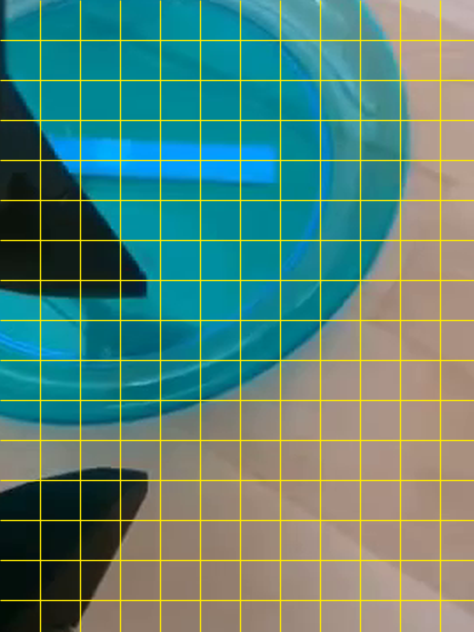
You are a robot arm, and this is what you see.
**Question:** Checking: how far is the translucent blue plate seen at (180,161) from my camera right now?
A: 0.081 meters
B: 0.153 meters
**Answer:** B

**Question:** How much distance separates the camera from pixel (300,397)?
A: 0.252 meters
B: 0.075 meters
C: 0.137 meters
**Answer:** C

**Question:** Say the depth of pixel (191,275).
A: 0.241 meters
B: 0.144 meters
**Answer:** B

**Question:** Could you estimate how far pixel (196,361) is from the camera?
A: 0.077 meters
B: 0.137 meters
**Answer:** B

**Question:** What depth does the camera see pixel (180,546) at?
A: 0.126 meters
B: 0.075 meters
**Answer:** A

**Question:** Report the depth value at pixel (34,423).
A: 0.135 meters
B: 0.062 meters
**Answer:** A

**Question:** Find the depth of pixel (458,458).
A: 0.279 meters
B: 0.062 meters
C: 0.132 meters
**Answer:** C

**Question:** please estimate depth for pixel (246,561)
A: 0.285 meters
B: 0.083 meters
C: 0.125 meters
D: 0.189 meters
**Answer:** C

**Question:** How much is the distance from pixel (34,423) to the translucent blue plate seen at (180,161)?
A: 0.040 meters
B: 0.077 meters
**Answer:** B

